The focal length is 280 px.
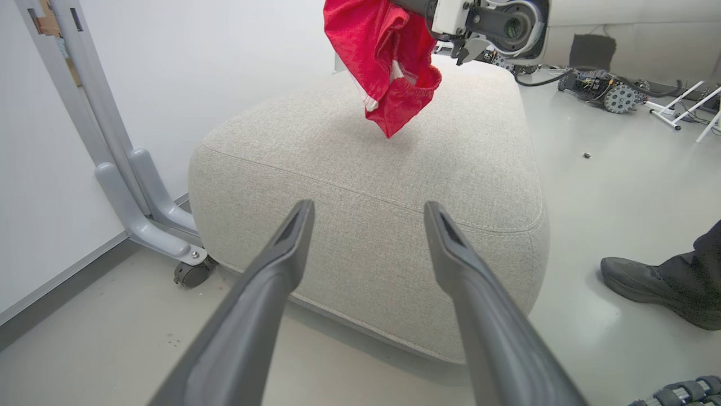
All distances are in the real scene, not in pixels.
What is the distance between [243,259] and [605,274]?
0.834m

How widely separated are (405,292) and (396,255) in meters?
0.056

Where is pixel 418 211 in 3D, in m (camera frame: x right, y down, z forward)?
(0.068, 0.021, 0.327)

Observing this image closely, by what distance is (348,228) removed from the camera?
0.344 m

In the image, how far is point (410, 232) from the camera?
0.324 meters

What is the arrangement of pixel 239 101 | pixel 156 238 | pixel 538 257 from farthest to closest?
pixel 239 101 → pixel 156 238 → pixel 538 257

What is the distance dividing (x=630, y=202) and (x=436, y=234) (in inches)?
52.00

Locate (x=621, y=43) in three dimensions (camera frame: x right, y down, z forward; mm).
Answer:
(194, -111, 194)

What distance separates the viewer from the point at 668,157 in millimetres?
1372

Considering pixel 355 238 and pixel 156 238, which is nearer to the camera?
pixel 355 238

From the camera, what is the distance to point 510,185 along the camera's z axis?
0.351 metres

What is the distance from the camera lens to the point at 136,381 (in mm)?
429

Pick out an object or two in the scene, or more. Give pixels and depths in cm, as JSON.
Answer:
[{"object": "seat", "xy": [366, 168], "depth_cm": 36.1}, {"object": "grey wheeled stand", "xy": [140, 215], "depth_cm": 60.0}]

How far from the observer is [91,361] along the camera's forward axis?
0.445 meters

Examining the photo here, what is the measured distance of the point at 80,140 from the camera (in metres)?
0.476

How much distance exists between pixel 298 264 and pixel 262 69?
931mm

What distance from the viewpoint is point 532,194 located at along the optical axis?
353mm

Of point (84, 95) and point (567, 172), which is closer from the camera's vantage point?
point (84, 95)
